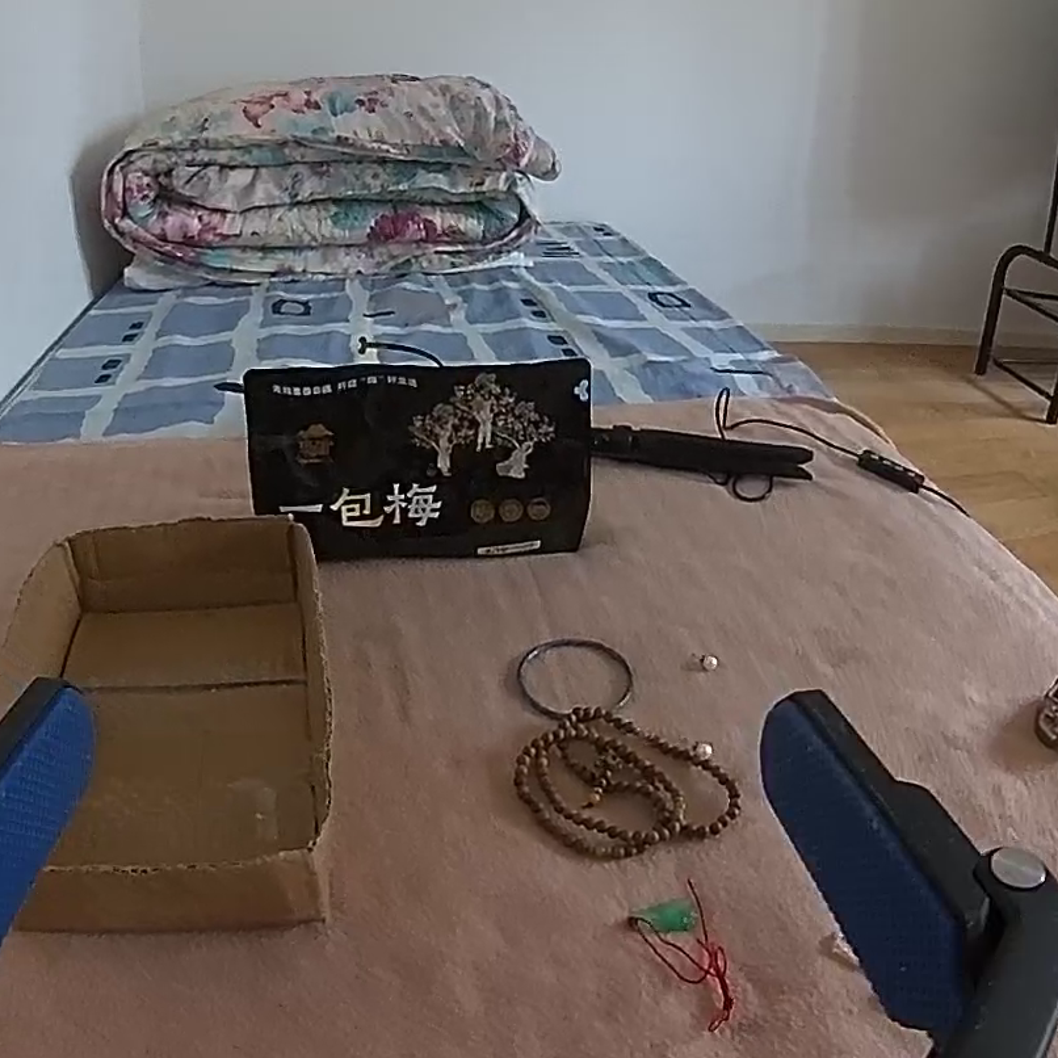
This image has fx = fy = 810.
### Is the width of the black snack bag near (383, 458) over 25 centimeters? Format: JSON
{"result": false}

### To bring the black snack bag near (383, 458) to the cardboard box near (187, 630), should the robot move it toward the left or the right side of the image? Format: JSON
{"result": "left"}

### In the image, to move the cardboard box near (187, 630) to the black snack bag near (383, 458), is the direction down or up? Format: JSON
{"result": "up"}

